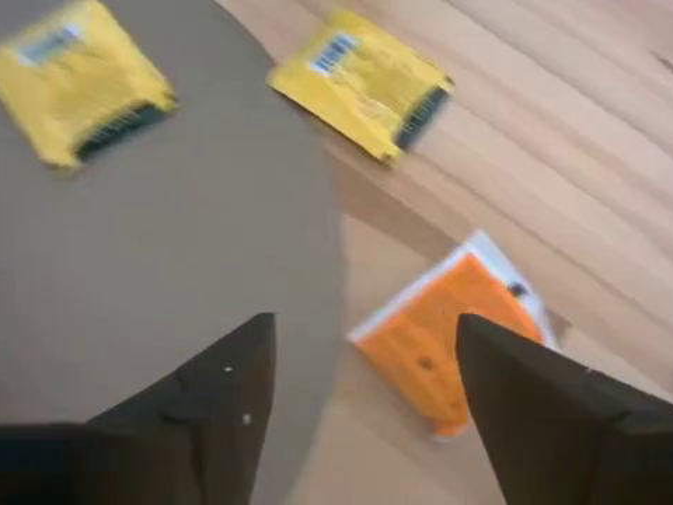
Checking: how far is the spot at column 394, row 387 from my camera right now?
192 mm
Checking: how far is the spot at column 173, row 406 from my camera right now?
61 mm
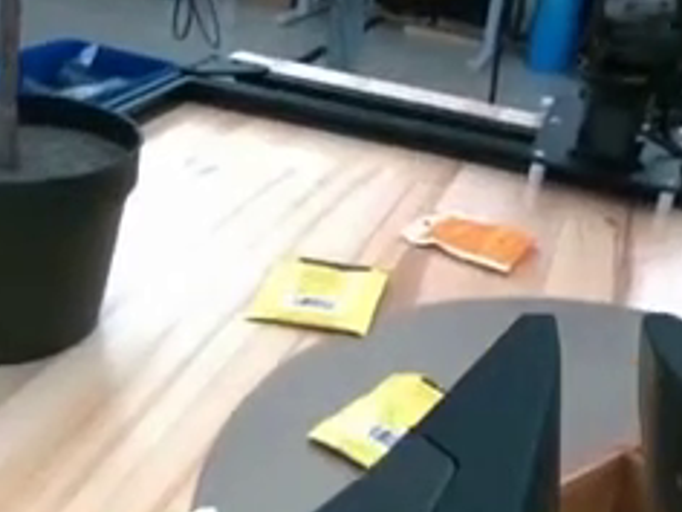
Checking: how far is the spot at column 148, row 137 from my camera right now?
749 mm
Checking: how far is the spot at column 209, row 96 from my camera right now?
835 mm
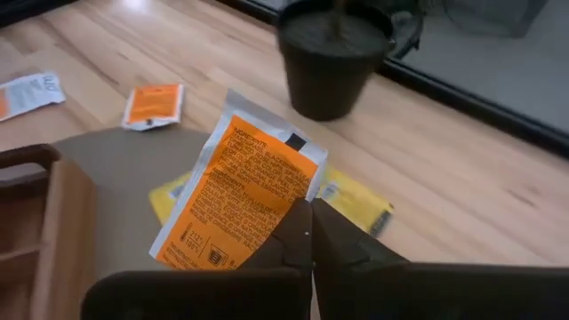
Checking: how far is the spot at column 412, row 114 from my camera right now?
349 mm
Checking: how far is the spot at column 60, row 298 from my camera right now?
186 mm
